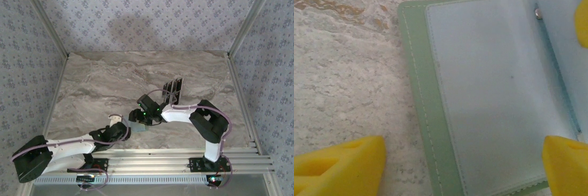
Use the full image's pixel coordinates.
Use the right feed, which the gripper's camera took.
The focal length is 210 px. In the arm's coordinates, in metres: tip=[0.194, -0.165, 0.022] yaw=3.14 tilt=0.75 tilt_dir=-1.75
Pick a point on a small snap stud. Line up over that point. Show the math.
Small snap stud: at (537, 12)
Where the gripper would land: (462, 147)
Gap right in the picture ≈ 0.041 m
Gap up in the picture ≈ 0.069 m
Picture right, in the arm's axes = (cos(yaw), sin(yaw)) = (cos(3.14), sin(3.14)) = (-1.000, 0.002)
Picture up, in the arm's axes = (-sin(yaw), cos(yaw)) = (-0.002, -1.000)
Move = gap right × picture right + gap up × picture up = 0.041 × (-1.000, 0.002) + 0.069 × (-0.002, -1.000) = (-0.041, -0.069) m
Goal = tip + move = (0.194, -0.165) + (-0.041, -0.069) = (0.153, -0.234) m
Distance to move = √((-0.041)² + (-0.069)²) = 0.080 m
Lined up to begin with (within 0.02 m)? 0.080 ≥ 0.02, so no
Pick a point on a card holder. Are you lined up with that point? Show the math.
Card holder: at (500, 101)
Where the gripper would land: (462, 147)
Gap right in the picture ≈ 0.020 m
Gap up in the picture ≈ 0.021 m
Picture right, in the arm's axes = (cos(yaw), sin(yaw)) = (cos(3.14), sin(3.14)) = (-1.000, 0.002)
Picture up, in the arm's axes = (-sin(yaw), cos(yaw)) = (-0.002, -1.000)
Move = gap right × picture right + gap up × picture up = 0.020 × (-1.000, 0.002) + 0.021 × (-0.002, -1.000) = (-0.020, -0.021) m
Goal = tip + move = (0.194, -0.165) + (-0.020, -0.021) = (0.174, -0.186) m
Distance to move = √((-0.020)² + (-0.021)²) = 0.029 m
Lined up (within 0.02 m)? 0.029 ≥ 0.02, so no
